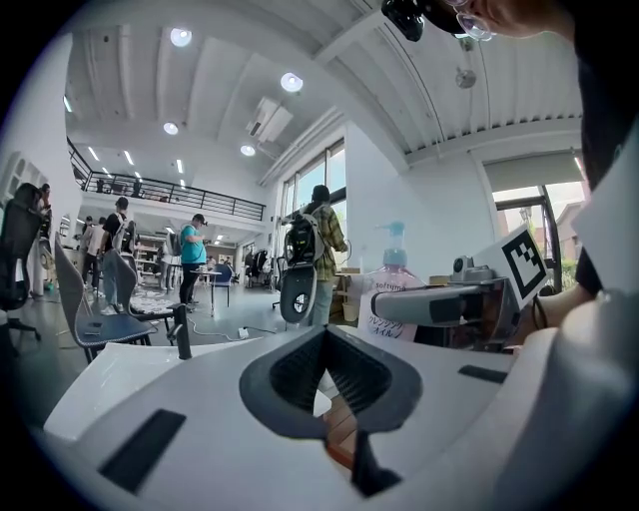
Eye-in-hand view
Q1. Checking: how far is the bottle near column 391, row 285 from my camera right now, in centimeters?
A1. The depth is 14.6 cm.

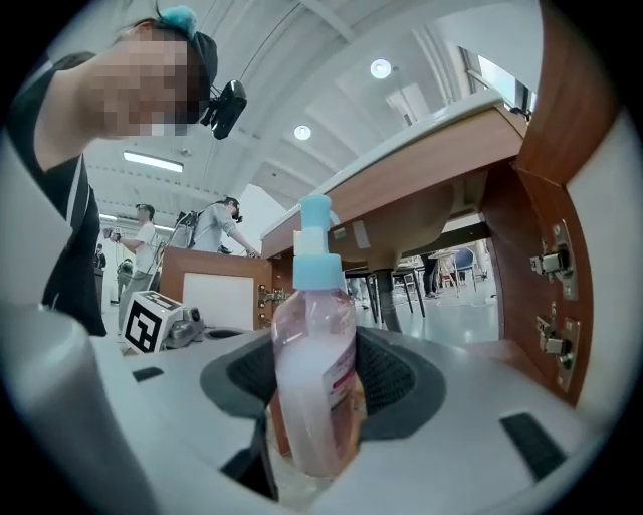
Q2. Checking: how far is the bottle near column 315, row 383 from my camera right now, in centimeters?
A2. The depth is 6.5 cm.

